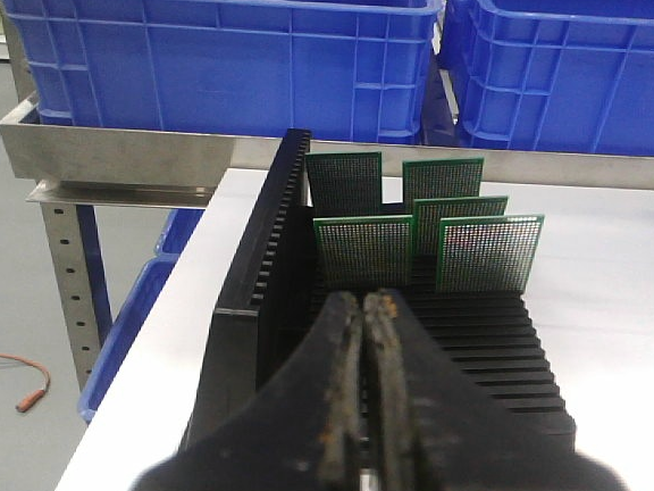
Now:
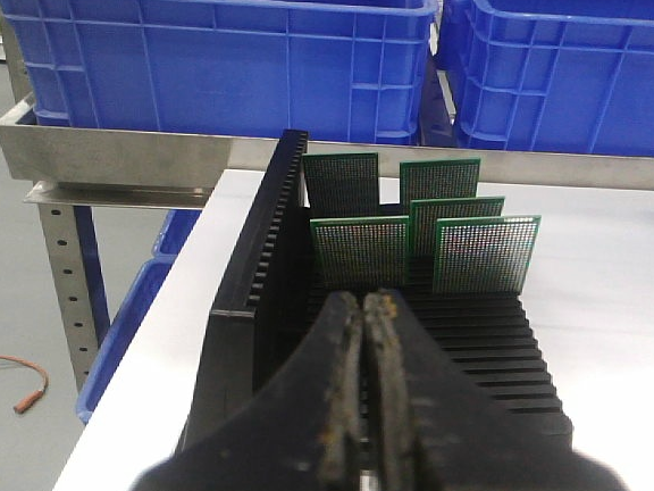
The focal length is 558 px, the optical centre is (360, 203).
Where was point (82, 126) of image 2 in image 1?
[85, 125]
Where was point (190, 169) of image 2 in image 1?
[192, 169]
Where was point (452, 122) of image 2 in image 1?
[455, 121]
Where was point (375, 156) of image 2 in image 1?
[378, 155]
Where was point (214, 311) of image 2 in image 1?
[217, 310]
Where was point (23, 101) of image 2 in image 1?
[26, 100]
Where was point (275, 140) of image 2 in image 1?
[278, 139]
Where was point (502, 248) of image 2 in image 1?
[505, 247]
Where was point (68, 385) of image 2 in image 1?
[70, 384]
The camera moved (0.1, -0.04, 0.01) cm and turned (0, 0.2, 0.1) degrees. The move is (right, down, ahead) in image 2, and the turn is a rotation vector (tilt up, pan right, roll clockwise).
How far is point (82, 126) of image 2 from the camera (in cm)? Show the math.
In image 1: (85, 125)
Lens distortion: small
Without the rotation = (85, 125) rotated by (0, -0.2, -0.1) degrees = (82, 125)
Shift in y = 125 - 126 = -1 px, too small to triangulate
Estimated depth: about 58.5 cm
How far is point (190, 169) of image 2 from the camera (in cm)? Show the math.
In image 1: (192, 169)
Lens distortion: small
Without the rotation = (192, 169) rotated by (0, -0.2, -0.1) degrees = (190, 169)
Shift in x = 190 - 190 = 0 px, too small to triangulate
Estimated depth: about 60.1 cm
